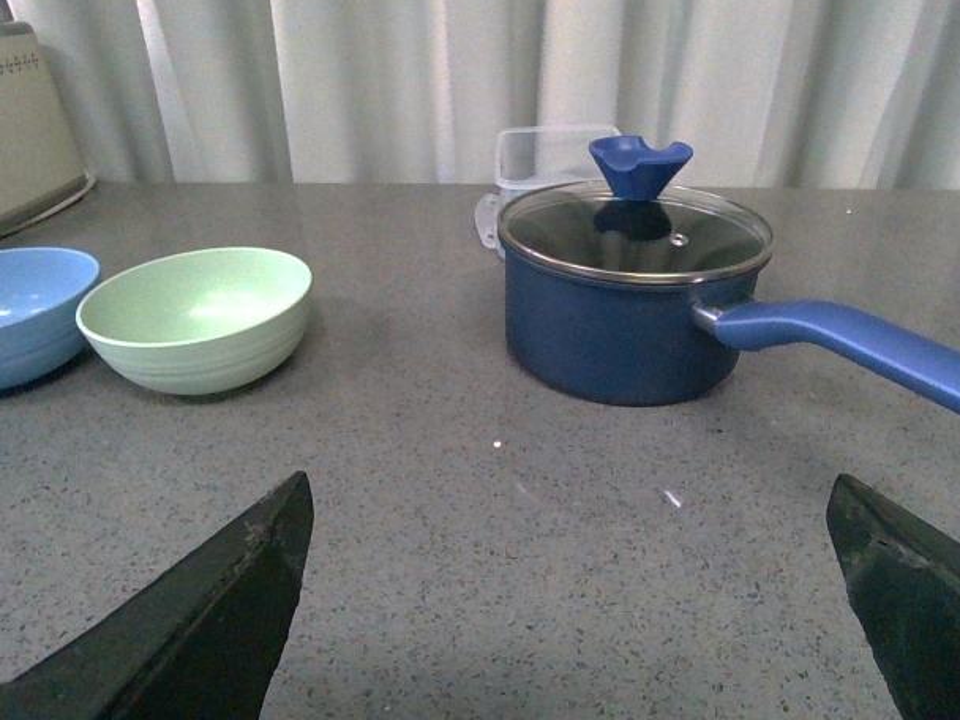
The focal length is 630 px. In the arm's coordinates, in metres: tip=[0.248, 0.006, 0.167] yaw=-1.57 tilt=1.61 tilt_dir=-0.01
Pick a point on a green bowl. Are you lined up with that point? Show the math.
Green bowl: at (196, 318)
Going straight down, the gripper lands: below the picture
Gap right in the picture: about -0.230 m
Gap up in the picture: about 0.324 m
Picture right, in the arm's axes = (cos(yaw), sin(yaw)) = (cos(-1.57), sin(-1.57)) = (0.001, -1.000)
Picture up, in the arm's axes = (-sin(yaw), cos(yaw)) = (1.000, 0.001)
Move = gap right * picture right + gap up * picture up = -0.230 * (0.001, -1.000) + 0.324 * (1.000, 0.001) = (0.324, 0.230) m
New position = tip + move = (0.248, 0.006) + (0.324, 0.230) = (0.572, 0.236) m
Distance to move = sqrt(0.324^2 + 0.230^2) = 0.397 m
Lined up (within 0.02 m)? 0.397 >= 0.02, so no
